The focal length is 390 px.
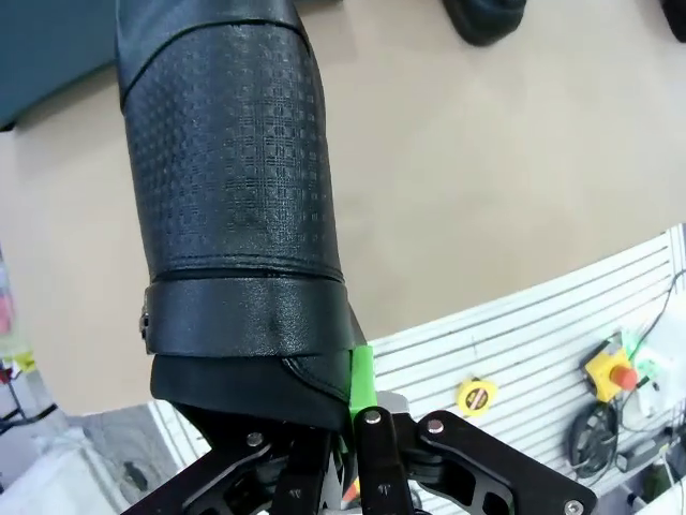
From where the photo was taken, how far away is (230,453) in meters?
0.098

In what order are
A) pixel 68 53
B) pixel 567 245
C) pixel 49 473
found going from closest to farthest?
pixel 68 53 < pixel 567 245 < pixel 49 473

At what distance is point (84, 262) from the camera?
1.273 ft

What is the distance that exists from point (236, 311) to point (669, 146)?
65.3 cm

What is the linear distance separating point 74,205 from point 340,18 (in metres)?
0.377

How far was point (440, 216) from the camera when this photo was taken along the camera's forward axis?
1.359ft

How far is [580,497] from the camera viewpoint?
0.066 m

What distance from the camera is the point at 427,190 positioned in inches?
16.15

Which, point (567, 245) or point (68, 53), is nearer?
point (68, 53)

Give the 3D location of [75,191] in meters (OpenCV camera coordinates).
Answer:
(-0.318, -0.086, 0.378)

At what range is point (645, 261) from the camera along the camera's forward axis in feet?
1.926

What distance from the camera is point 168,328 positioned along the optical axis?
98mm

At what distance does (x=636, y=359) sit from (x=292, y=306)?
0.752 metres

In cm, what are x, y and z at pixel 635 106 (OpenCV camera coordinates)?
(41.9, -22.7, 41.9)

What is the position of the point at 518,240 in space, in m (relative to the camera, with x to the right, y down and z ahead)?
(0.201, -0.027, 0.424)

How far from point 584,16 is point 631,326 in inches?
21.74

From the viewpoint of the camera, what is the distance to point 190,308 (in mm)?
96

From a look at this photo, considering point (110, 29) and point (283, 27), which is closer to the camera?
point (283, 27)

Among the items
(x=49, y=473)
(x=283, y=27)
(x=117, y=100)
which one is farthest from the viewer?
(x=49, y=473)

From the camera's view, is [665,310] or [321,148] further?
[665,310]

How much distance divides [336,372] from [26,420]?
182.8cm

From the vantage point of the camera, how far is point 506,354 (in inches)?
23.04

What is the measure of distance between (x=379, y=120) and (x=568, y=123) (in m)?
0.246
